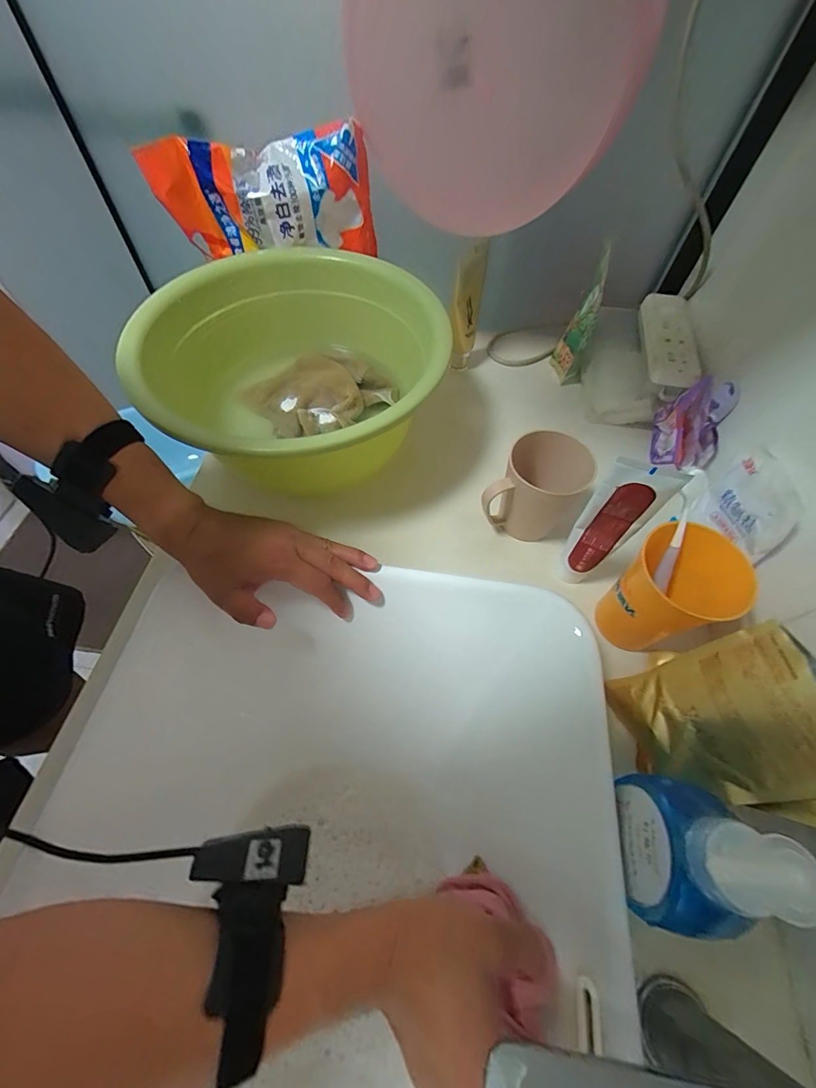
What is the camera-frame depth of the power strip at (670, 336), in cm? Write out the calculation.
Edges: (658, 293), (678, 390)
Real span across the view ≈ 12.7 cm
Apparent span = sqrt((678 - 658)^2 + (390 - 293)^2) = 99 px
Focal length ≈ 410 px
Depth = focal length * real span / apparent span = 410 * 12.7 / 99 = 52.6 cm
